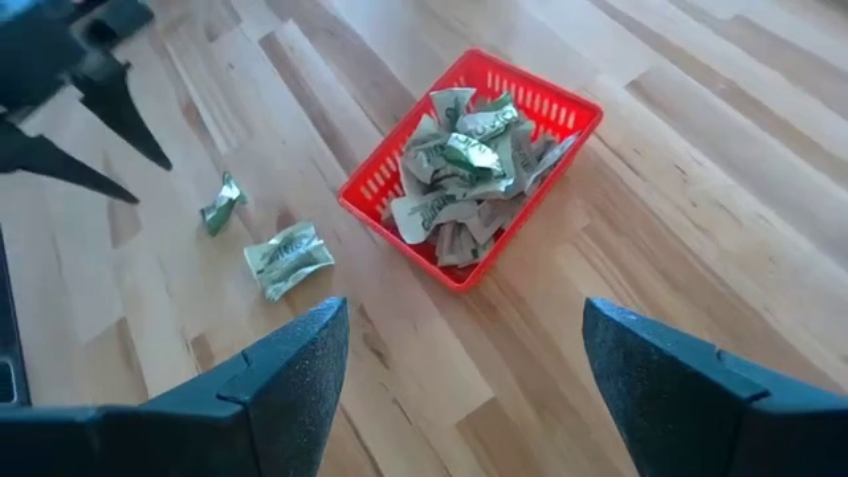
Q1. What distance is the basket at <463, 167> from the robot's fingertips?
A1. 18 cm

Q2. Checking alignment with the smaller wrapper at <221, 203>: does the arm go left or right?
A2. Left

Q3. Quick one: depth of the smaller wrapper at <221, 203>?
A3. 37 cm

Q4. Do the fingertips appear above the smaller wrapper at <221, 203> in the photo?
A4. No

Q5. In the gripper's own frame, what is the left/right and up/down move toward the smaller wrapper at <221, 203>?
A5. Left: 19 cm, down: 5 cm

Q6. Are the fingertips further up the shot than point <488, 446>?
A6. Yes

